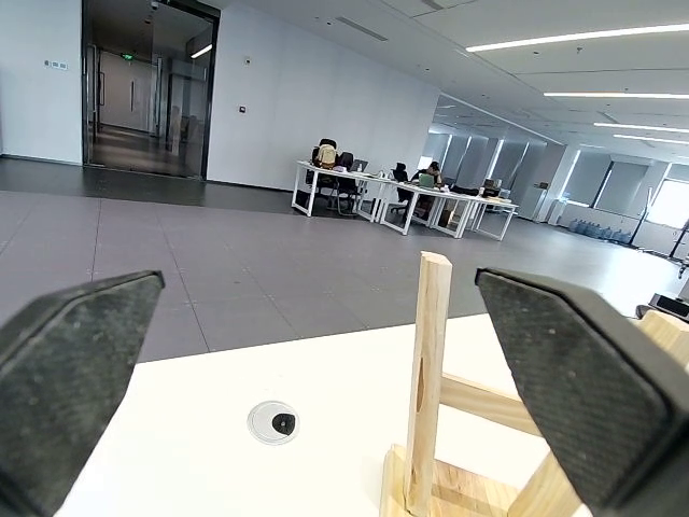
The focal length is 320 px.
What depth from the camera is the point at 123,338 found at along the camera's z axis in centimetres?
7.8

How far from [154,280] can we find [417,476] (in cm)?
26.2

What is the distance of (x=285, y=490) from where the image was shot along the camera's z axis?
29.9cm

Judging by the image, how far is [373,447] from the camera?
363 millimetres

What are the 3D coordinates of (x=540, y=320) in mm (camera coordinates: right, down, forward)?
(42, 11, 68)

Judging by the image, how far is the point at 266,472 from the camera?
0.310 metres

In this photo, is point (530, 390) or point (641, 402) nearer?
point (641, 402)

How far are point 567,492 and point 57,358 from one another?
1.122 feet

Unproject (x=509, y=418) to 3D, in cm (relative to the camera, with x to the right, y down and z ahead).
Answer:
(12.6, 11.0, 24.0)

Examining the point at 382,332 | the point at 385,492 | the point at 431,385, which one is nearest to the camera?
the point at 431,385

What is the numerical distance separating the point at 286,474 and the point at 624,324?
33.2 cm

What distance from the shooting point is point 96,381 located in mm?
68

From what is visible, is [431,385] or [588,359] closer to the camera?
[588,359]

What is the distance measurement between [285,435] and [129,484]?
14.2 cm

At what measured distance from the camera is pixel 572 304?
0.202 ft

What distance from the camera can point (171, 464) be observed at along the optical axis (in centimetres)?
29.6

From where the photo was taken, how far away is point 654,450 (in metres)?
0.045

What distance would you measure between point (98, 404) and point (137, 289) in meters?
0.028

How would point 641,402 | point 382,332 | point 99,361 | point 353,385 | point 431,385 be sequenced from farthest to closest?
point 382,332 > point 353,385 > point 431,385 > point 99,361 > point 641,402

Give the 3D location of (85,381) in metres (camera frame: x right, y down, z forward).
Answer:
(-0.050, 0.023, 0.065)

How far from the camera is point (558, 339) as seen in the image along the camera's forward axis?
0.063 m

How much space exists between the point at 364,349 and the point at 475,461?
0.219 metres

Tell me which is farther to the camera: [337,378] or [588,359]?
[337,378]
